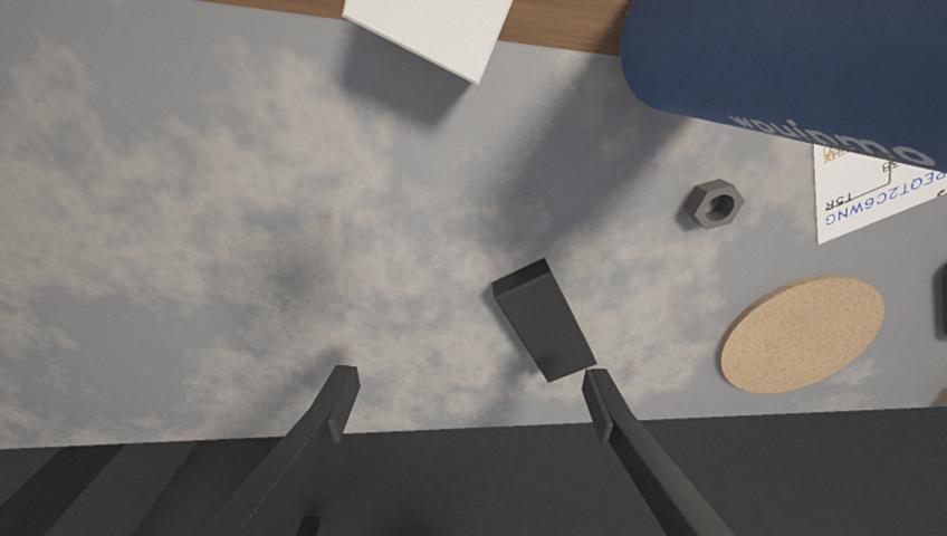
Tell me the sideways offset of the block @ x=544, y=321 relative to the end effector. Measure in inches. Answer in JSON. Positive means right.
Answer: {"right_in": 1.5}
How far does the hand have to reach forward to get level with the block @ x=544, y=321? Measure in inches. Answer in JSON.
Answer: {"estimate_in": 1.2}
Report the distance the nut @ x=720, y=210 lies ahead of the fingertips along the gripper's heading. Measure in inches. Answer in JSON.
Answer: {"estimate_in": 1.8}
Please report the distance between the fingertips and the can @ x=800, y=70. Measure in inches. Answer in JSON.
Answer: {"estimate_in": 5.5}
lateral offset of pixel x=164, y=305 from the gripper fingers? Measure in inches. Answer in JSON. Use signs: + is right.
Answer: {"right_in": -6.6}
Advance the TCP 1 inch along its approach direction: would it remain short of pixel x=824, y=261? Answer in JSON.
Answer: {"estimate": true}
